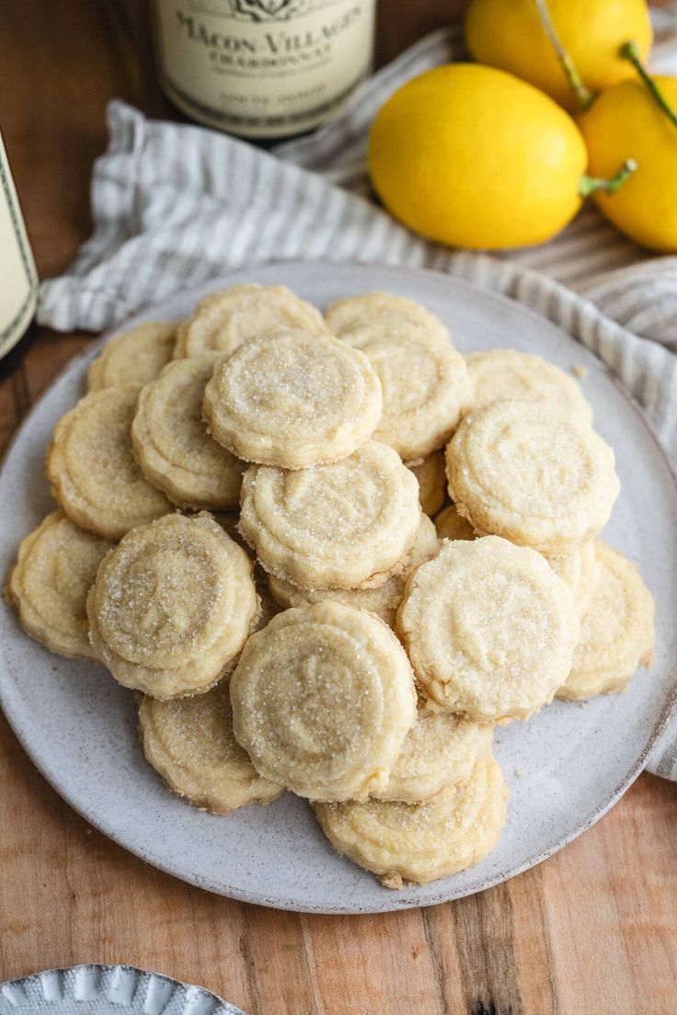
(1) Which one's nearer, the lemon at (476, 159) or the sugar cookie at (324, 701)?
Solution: The sugar cookie
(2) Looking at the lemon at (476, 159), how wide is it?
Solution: 6.4 cm
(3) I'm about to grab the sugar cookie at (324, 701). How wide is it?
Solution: 5.6 cm
